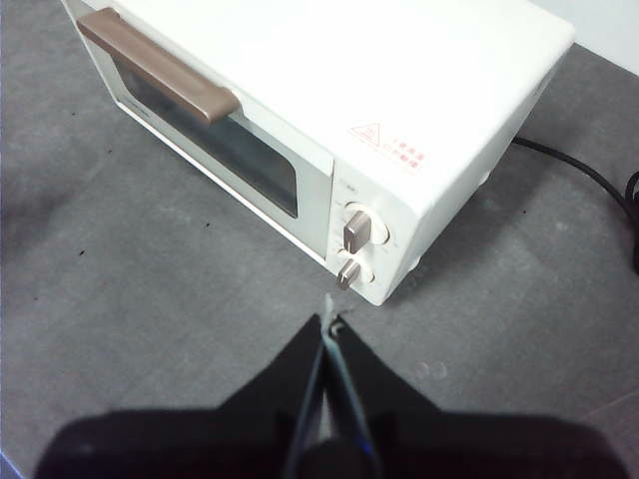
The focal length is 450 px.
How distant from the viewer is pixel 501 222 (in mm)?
483

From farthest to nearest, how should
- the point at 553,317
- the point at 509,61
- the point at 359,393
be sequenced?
the point at 553,317 → the point at 509,61 → the point at 359,393

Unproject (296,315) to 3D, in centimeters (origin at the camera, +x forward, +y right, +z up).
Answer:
(42.6, -3.0, -7.4)

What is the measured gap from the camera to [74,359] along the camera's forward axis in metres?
0.40

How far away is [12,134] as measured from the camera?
496 mm

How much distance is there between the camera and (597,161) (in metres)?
0.53

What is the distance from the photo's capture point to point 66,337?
0.41 m

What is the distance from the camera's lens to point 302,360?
98mm

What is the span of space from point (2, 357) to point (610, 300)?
1.871ft

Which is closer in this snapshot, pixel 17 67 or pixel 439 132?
pixel 439 132

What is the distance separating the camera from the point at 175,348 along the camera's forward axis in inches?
16.00

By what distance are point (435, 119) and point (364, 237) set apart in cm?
8.6

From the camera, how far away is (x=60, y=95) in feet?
1.72

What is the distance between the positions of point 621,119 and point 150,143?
0.56 meters

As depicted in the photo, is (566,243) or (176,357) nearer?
(176,357)

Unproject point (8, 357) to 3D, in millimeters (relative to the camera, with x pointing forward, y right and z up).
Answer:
(395, -279, -105)

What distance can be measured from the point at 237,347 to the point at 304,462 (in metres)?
0.34
